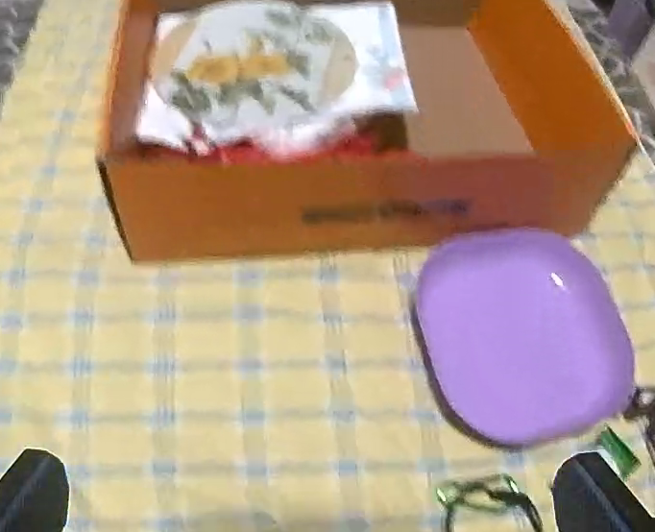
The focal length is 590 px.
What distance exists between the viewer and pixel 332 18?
439 mm

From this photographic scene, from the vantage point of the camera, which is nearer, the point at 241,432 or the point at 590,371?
the point at 241,432

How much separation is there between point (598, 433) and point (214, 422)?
220 mm

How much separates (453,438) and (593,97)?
23.1 centimetres

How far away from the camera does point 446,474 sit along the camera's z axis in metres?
0.29

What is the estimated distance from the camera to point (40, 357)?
302 millimetres

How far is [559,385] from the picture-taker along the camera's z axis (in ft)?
1.07

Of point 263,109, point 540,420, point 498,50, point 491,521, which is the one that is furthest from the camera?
point 498,50

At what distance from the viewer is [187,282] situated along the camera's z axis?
0.34 meters

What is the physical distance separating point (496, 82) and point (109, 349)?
14.47 inches

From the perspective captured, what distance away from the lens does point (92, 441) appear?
282 mm

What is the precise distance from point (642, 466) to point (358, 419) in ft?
0.58

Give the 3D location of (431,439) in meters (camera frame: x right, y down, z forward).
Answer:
(0.056, 0.092, 0.304)

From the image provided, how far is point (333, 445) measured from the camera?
0.30 meters

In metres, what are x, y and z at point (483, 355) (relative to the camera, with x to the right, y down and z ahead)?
(0.091, 0.052, 0.333)

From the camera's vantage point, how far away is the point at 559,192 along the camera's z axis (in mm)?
331

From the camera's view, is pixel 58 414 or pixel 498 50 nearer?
pixel 58 414
